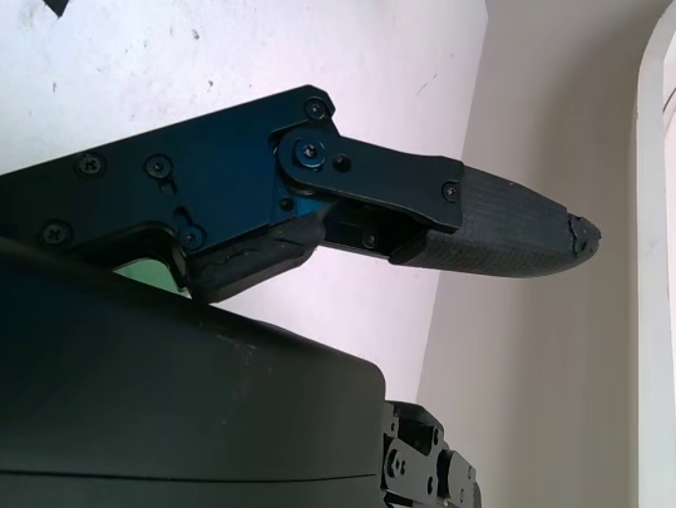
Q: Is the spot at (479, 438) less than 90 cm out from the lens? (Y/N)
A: Y
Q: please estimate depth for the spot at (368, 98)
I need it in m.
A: 0.467 m
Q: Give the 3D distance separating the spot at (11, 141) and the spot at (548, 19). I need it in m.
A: 0.979 m
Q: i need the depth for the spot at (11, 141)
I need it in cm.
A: 18.2 cm
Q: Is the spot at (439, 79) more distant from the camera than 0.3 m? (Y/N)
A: Y
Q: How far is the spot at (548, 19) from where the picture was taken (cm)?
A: 91.0 cm
